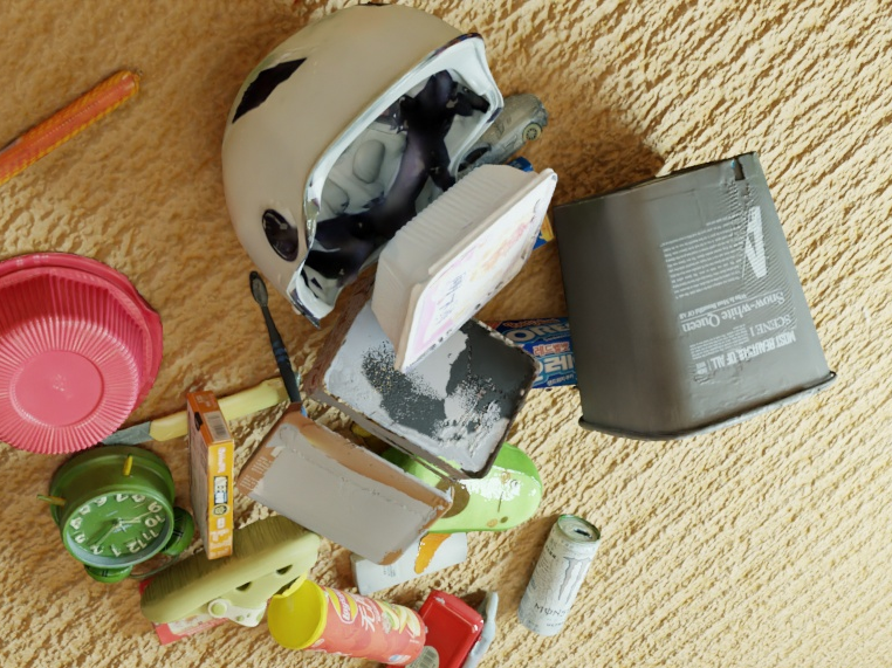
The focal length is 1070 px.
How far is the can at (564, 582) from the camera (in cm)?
128.9
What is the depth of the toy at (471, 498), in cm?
111.6
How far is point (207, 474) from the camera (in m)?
0.99
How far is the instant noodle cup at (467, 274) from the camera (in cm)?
87.4
